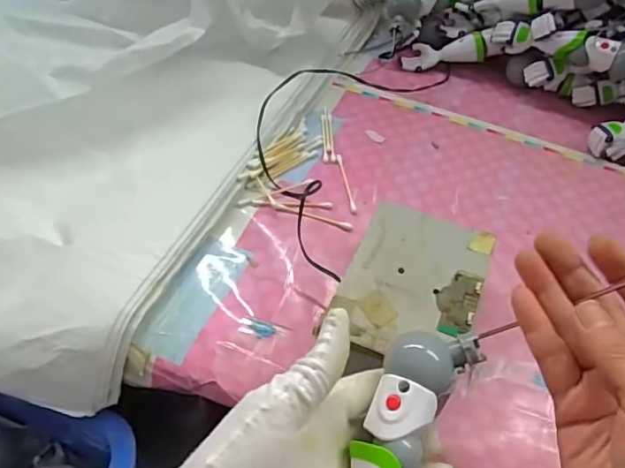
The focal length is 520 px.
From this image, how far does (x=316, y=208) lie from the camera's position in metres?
0.46

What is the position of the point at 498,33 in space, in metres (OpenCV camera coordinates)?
(0.202, -0.218, 0.554)

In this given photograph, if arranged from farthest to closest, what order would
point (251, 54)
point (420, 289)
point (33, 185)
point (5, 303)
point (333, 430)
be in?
point (251, 54), point (33, 185), point (5, 303), point (420, 289), point (333, 430)

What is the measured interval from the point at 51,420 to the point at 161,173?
31.1 cm

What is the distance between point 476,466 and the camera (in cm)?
32.9

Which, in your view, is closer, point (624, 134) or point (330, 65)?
point (624, 134)

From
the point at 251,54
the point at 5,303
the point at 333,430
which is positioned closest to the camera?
the point at 333,430

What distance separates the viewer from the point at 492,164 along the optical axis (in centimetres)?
50.0

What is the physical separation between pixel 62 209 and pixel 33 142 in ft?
0.25

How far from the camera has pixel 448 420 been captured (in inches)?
13.73

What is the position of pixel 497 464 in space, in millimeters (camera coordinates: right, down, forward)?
(119, 149, 327)

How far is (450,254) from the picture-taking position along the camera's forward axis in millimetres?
365

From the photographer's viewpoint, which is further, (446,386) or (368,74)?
(368,74)

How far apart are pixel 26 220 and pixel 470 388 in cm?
38.4

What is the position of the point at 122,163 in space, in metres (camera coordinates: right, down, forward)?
(-0.174, -0.064, 0.487)

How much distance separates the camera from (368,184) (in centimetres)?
47.9

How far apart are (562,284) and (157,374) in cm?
28.3

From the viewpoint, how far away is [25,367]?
0.39 metres

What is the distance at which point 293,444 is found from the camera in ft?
0.75

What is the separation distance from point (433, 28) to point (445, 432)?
17.58 inches

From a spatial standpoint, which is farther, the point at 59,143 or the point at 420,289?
the point at 59,143

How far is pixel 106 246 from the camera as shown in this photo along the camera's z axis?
0.43 meters

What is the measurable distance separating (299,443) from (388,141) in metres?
0.35
